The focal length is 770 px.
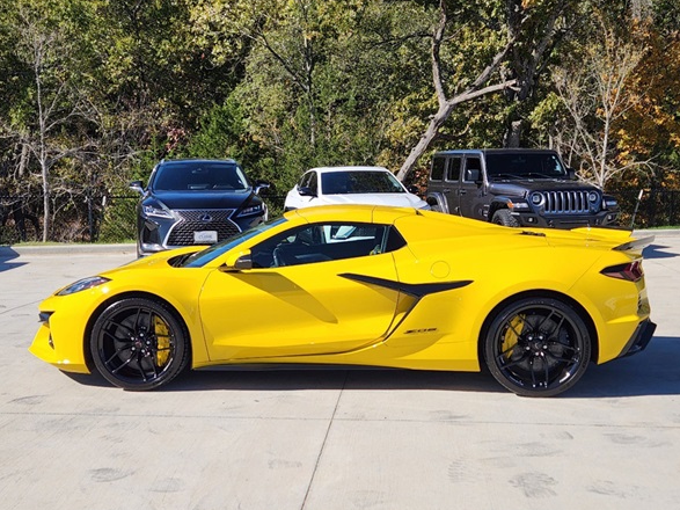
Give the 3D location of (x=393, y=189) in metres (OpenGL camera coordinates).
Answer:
(0.96, 1.17, -13.75)

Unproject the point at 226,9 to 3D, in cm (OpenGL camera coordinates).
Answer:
(-333, 719, -2262)

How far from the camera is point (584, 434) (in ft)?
15.7

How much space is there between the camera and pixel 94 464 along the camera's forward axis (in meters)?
4.35

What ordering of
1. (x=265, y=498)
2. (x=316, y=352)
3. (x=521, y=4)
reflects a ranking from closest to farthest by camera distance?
(x=265, y=498) < (x=316, y=352) < (x=521, y=4)

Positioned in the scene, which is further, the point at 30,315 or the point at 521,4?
the point at 521,4

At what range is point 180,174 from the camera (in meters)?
12.9

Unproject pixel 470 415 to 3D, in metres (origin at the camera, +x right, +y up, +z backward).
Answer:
(0.88, -1.08, -5.15)

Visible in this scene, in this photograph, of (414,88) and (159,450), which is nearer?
(159,450)

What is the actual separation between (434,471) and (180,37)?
1069 inches

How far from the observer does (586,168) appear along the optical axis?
27257mm

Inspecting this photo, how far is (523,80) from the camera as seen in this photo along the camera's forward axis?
23.2m

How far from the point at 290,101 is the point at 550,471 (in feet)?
70.8

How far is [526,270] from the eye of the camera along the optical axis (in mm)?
5479

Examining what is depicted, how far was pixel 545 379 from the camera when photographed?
18.2ft

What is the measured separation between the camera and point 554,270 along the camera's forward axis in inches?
215

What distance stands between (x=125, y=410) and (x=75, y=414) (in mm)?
327

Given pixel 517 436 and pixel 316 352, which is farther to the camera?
pixel 316 352

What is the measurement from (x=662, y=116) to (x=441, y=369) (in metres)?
23.5

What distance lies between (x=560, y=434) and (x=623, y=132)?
23.4 m

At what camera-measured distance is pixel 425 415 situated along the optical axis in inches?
203

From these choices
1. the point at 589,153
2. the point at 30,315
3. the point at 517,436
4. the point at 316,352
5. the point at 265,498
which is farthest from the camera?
the point at 589,153

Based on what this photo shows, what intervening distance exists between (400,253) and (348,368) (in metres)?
0.93
